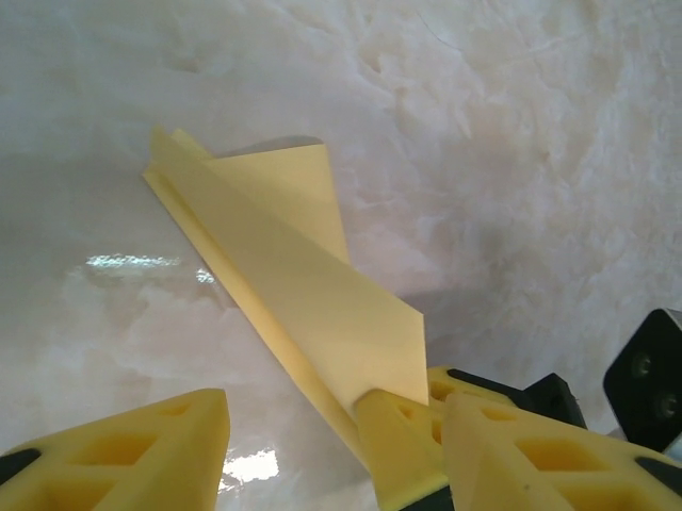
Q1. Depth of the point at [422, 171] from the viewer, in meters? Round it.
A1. Around 0.21 m.

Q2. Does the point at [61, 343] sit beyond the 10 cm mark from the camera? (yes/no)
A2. yes

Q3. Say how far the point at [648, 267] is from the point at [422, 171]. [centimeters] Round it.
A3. I get 32 cm.

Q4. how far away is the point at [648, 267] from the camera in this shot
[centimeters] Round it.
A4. It's about 40 cm away.

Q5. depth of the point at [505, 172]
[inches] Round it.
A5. Approximately 10 in.

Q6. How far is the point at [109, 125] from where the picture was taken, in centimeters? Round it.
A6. About 13 cm from the camera.

